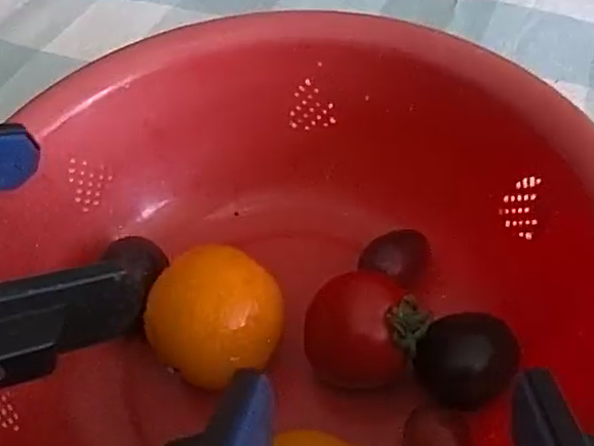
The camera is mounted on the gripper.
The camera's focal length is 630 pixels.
The width of the tomato at (361, 325) is 28mm.
The real width of the orange at (212, 320) is roughly 37mm.
Measured from the camera, the farther of the red colander bowl and the orange at (212, 320) is the red colander bowl.
